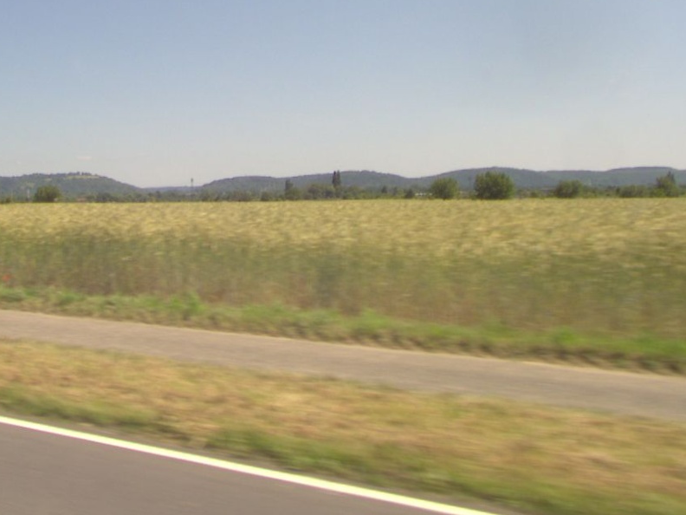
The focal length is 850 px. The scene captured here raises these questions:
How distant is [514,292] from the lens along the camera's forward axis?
12080 millimetres

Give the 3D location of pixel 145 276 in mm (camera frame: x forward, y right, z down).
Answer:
(14711, -3481, 334)

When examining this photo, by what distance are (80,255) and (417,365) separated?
8.30 m

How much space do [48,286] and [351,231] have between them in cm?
585

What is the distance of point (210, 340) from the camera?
10.9 meters

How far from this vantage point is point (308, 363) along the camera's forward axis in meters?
9.38

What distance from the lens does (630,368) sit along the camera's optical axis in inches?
384

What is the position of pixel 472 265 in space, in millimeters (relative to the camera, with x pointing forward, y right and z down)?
(12613, 1743, 92)

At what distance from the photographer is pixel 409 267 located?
1293cm

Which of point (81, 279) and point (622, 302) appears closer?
point (622, 302)

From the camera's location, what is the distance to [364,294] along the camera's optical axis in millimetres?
12970

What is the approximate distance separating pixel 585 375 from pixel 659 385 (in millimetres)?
649

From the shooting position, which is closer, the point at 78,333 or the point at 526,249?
the point at 78,333

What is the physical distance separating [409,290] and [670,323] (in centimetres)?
326

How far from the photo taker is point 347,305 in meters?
13.0

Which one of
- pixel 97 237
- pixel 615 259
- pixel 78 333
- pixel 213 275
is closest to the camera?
pixel 78 333

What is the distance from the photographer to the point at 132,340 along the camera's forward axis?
1051cm

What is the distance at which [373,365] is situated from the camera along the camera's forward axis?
30.9 feet

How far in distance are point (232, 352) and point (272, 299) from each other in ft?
11.4

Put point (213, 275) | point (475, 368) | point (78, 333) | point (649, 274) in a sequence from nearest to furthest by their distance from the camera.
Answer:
point (475, 368)
point (78, 333)
point (649, 274)
point (213, 275)

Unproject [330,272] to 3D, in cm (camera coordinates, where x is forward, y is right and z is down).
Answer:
(1366, -23, 23)

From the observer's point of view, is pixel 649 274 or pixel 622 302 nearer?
pixel 622 302

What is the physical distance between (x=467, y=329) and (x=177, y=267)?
567 cm
